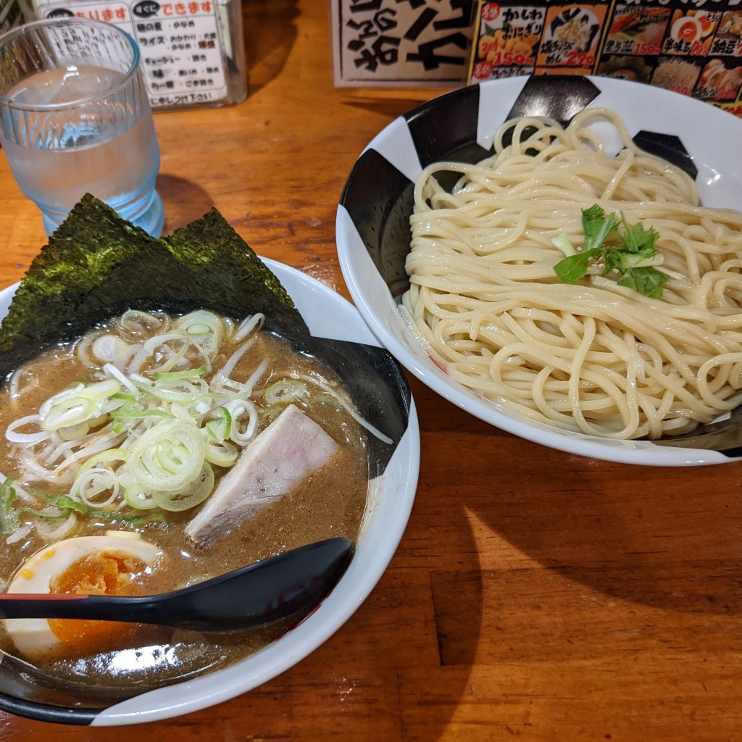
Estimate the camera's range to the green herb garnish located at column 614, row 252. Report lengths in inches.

approx. 15.1 inches

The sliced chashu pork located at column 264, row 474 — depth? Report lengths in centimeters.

approx. 33.7 centimeters

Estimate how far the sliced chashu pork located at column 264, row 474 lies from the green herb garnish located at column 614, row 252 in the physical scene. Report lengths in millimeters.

approx. 188 millimeters

